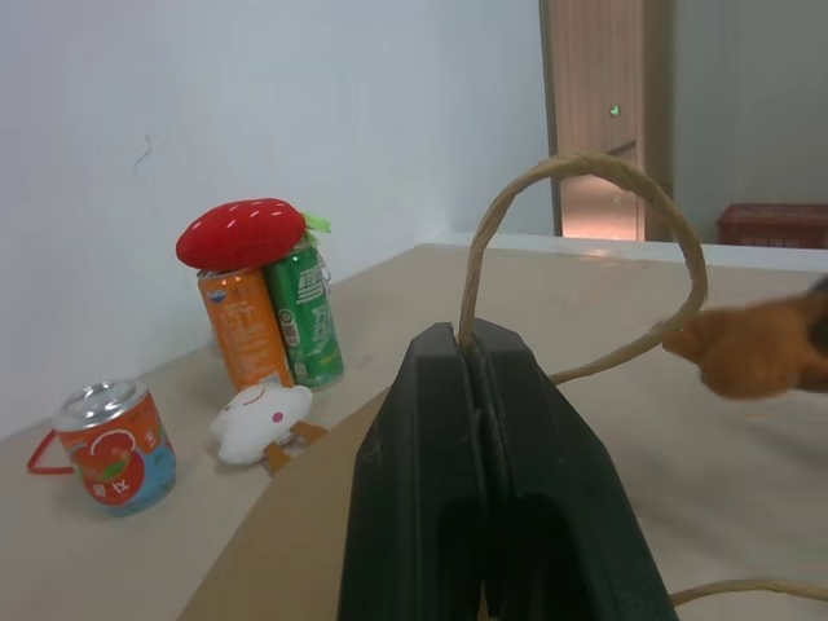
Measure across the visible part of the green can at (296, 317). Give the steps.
Physical span ≈ 5.4 cm
Edge pixels: (278, 323), (331, 309)
Apparent span = sqrt((331 - 278)^2 + (323 - 309)^2) = 55 px
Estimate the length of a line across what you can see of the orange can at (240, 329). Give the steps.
Physical span ≈ 5.6 cm
Edge pixels: (216, 337), (275, 319)
Apparent span = sqrt((275 - 216)^2 + (337 - 319)^2) = 62 px
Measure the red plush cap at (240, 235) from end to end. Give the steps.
Physical span ≈ 11.3 cm
Edge pixels: (176, 244), (307, 226)
Apparent span = sqrt((307 - 176)^2 + (244 - 226)^2) = 132 px
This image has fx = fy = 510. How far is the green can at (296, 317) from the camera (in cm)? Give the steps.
Distance = focal length * physical span / apparent span = 510 * 5.4 / 55 = 50.1 cm
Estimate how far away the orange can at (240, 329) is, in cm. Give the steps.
Distance = focal length * physical span / apparent span = 510 * 5.6 / 62 = 46.1 cm
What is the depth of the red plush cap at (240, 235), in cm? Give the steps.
Distance = focal length * physical span / apparent span = 510 * 11.3 / 132 = 43.7 cm
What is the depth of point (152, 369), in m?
0.639
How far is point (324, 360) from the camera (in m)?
0.510
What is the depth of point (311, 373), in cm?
50.6
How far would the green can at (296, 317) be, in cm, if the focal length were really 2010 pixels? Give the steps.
Distance = focal length * physical span / apparent span = 2010 * 5.4 / 55 = 197.3 cm
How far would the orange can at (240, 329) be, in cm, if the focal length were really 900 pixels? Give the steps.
Distance = focal length * physical span / apparent span = 900 * 5.6 / 62 = 81.3 cm
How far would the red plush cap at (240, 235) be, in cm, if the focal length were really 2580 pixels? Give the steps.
Distance = focal length * physical span / apparent span = 2580 * 11.3 / 132 = 220.9 cm
